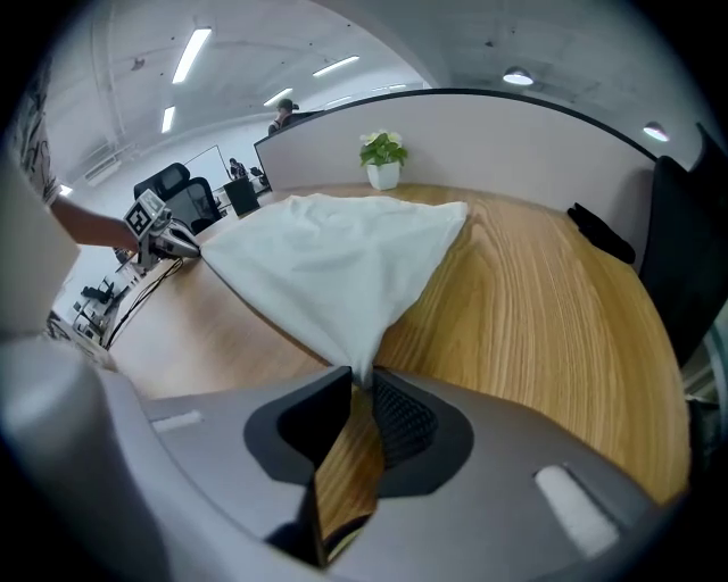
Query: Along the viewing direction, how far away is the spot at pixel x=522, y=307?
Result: around 12.8 cm
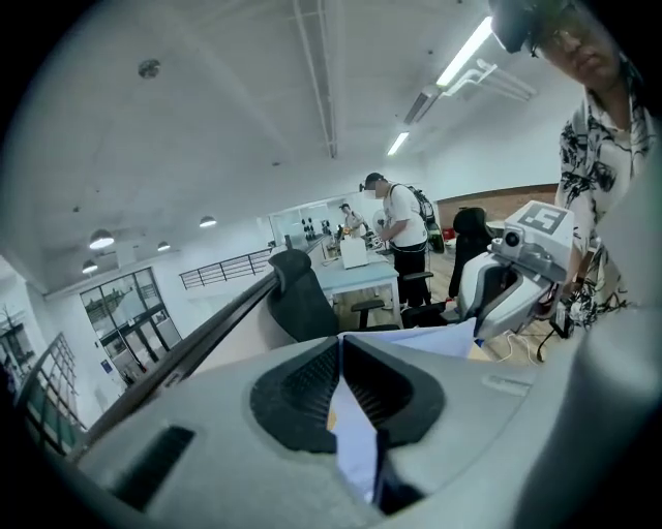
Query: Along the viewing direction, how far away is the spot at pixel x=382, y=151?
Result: around 428.9 cm
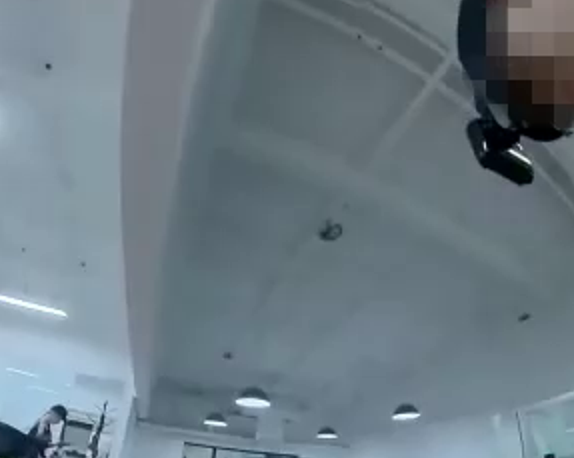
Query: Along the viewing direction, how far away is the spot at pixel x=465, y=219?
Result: around 313.3 cm
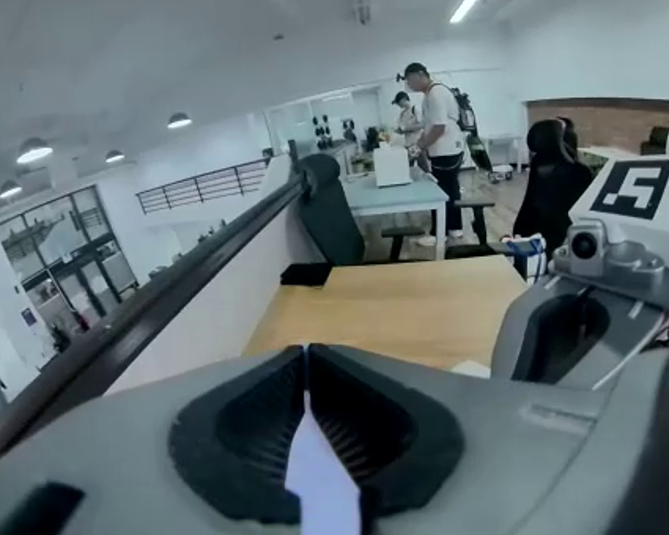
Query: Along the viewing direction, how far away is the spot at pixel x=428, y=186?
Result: around 163.4 cm
